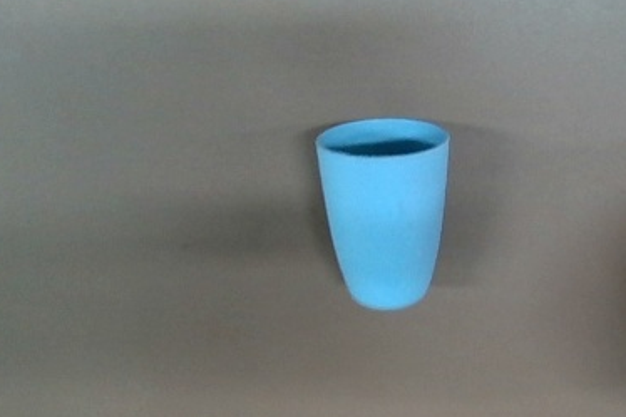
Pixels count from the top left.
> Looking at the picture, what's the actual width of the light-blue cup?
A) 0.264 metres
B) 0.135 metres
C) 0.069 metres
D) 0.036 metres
C
